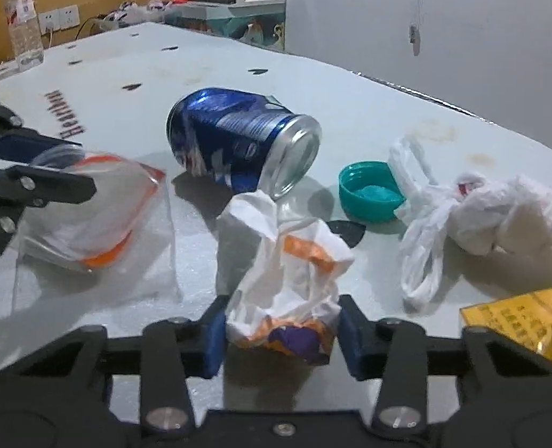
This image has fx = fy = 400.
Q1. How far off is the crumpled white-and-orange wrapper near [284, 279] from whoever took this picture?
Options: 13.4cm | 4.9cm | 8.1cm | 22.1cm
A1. 13.4cm

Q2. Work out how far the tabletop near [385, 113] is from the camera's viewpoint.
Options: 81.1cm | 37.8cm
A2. 37.8cm

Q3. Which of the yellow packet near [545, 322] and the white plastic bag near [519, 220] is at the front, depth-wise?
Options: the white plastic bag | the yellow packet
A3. the yellow packet

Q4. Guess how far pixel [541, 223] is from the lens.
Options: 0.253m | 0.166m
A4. 0.166m

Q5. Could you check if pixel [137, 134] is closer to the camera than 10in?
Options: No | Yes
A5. No

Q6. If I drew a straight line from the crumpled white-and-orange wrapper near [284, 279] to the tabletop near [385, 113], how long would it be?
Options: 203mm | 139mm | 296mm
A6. 296mm

